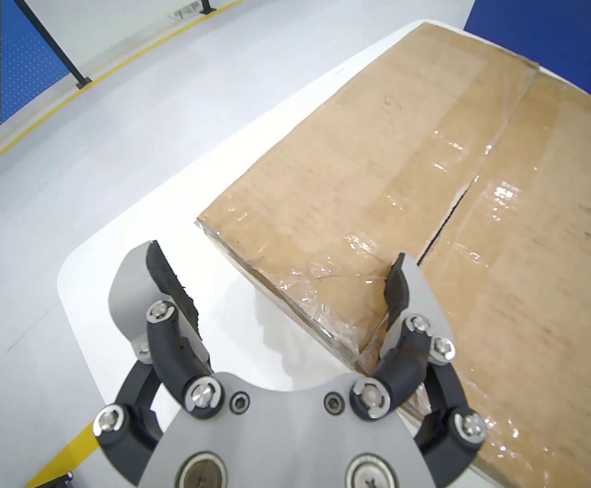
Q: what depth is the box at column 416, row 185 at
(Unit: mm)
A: 134
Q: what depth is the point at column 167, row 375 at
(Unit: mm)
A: 65
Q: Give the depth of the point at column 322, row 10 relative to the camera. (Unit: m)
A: 1.864
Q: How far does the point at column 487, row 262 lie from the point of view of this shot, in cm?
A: 11.6
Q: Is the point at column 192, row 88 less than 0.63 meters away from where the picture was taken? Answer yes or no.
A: No
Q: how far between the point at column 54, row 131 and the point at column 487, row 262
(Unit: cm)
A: 250.5
